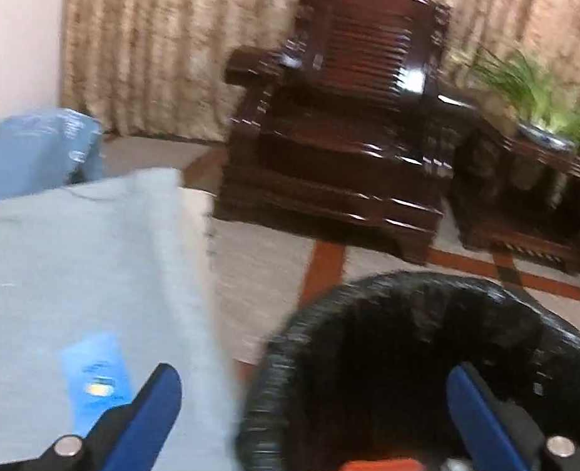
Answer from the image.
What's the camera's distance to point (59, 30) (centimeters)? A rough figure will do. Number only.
190

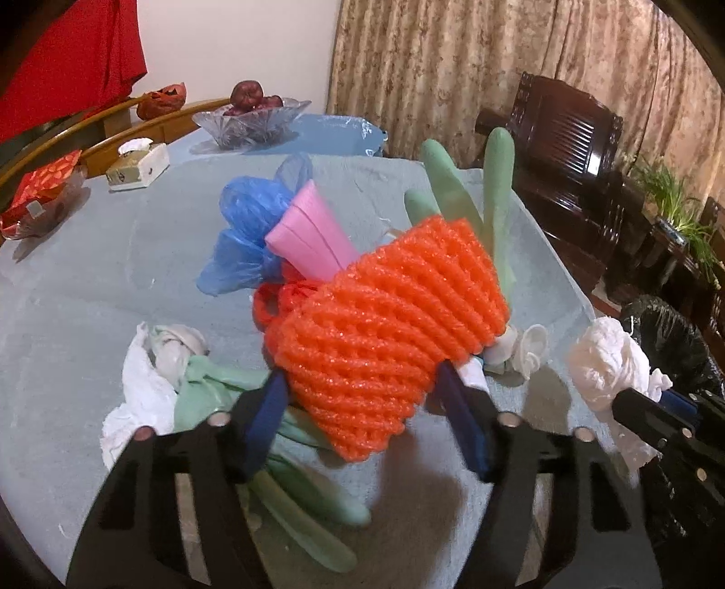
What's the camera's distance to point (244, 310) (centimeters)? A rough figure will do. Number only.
18

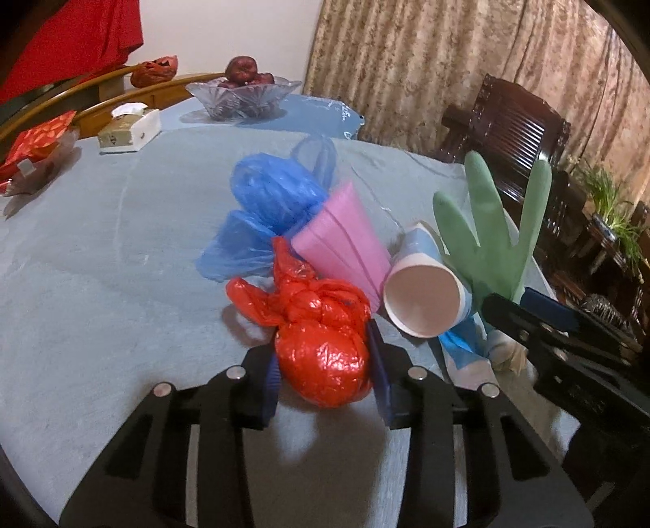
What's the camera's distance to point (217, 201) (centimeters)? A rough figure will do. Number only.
23

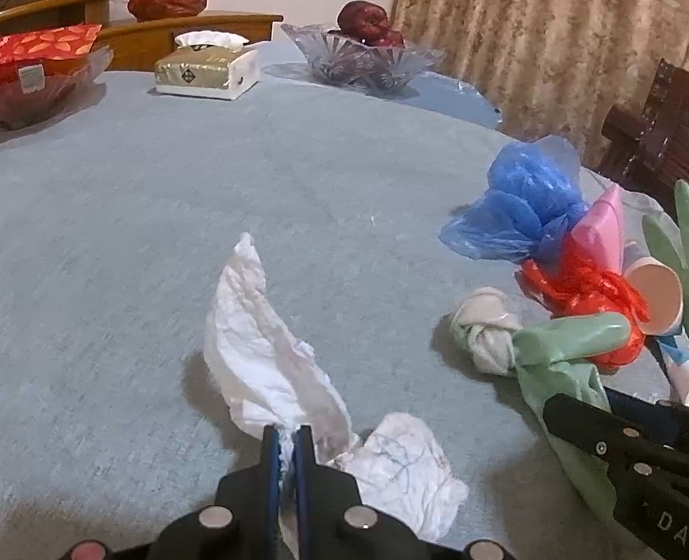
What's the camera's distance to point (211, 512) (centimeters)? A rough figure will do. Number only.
7

